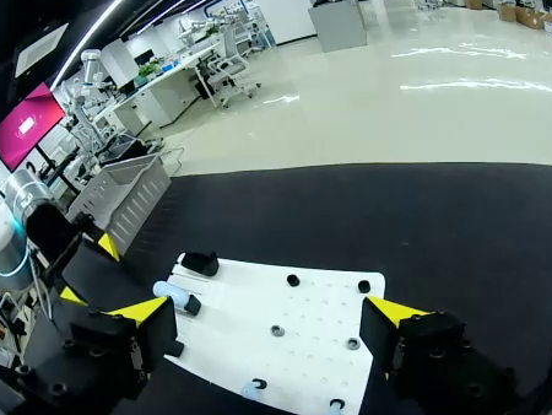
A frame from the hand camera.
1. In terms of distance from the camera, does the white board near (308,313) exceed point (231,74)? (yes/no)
No
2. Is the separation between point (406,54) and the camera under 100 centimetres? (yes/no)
No
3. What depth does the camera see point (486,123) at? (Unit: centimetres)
123.4 centimetres
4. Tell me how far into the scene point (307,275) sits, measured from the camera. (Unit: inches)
11.3 inches
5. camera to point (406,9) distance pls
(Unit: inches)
157.4 inches
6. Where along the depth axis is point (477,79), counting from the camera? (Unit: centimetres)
159.7 centimetres
